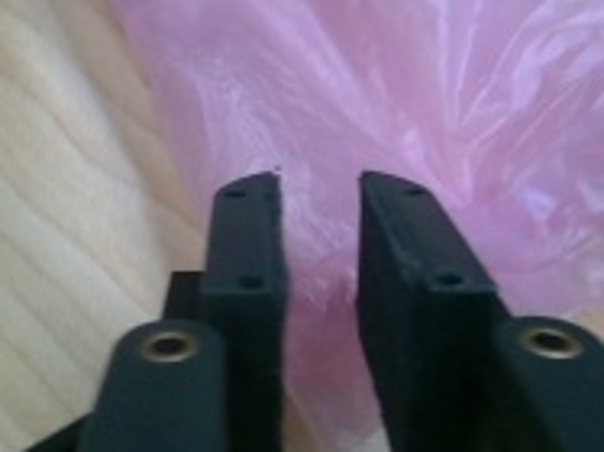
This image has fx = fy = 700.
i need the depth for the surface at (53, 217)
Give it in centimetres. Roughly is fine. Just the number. 13
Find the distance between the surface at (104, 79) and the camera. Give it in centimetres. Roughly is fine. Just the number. 15
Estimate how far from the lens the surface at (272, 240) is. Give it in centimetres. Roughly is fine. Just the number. 8
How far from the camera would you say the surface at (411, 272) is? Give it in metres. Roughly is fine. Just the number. 0.08
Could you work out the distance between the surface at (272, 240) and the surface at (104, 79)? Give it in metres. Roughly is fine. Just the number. 0.09
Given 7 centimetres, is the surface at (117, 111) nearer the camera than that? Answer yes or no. No.
